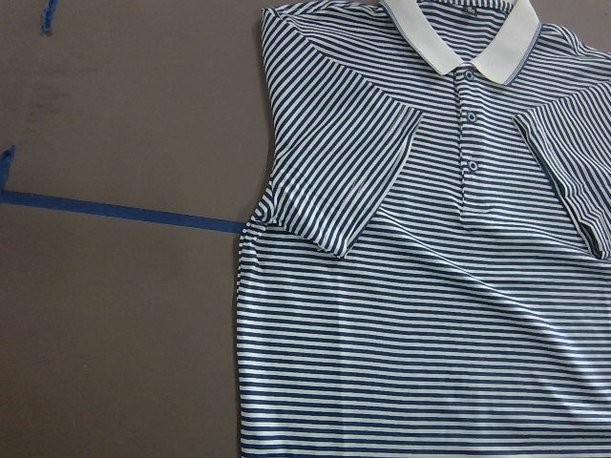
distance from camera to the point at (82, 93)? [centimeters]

37.1 cm

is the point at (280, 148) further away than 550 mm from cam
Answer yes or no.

no

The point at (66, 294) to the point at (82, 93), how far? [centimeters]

16.8 cm

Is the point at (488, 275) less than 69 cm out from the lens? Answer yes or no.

yes

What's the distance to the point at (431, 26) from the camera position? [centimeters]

46.9 cm

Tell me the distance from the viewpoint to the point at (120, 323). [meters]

0.334 m

